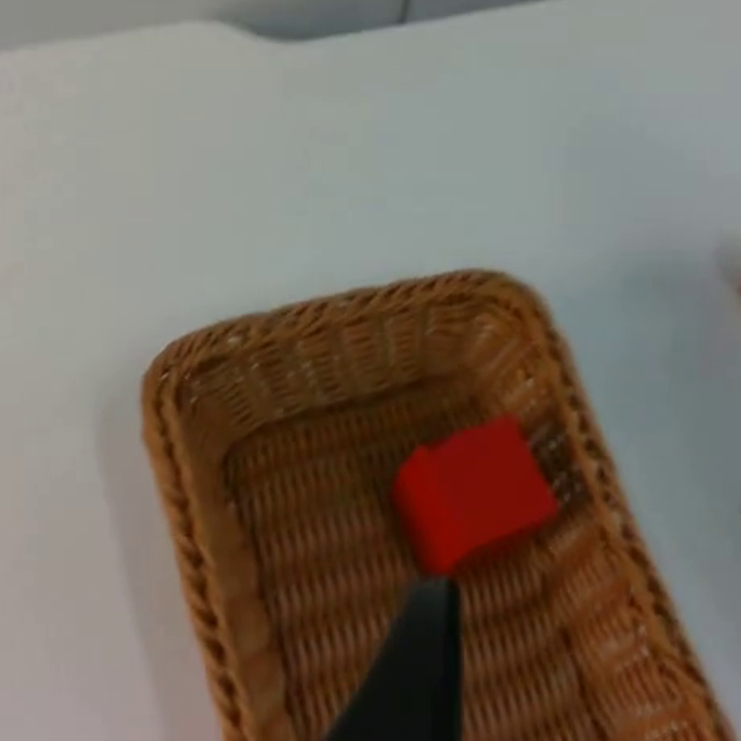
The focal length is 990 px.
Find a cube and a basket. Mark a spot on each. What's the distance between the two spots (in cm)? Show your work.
Cube: pixel (473, 489), depth ≈ 41.7 cm
Basket: pixel (334, 311), depth ≈ 44.9 cm
Offset in the image plane ≈ 9.8 cm
Depth offset = 44.9 - 41.7 = 3.2 cm
Distance = sqrt(offset in the image plane^2 + depth offset^2) = sqrt(9.8^2 + 3.2^2) = 10.3 cm
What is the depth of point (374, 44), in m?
0.611
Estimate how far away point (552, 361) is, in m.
0.457
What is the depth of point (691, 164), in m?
0.605
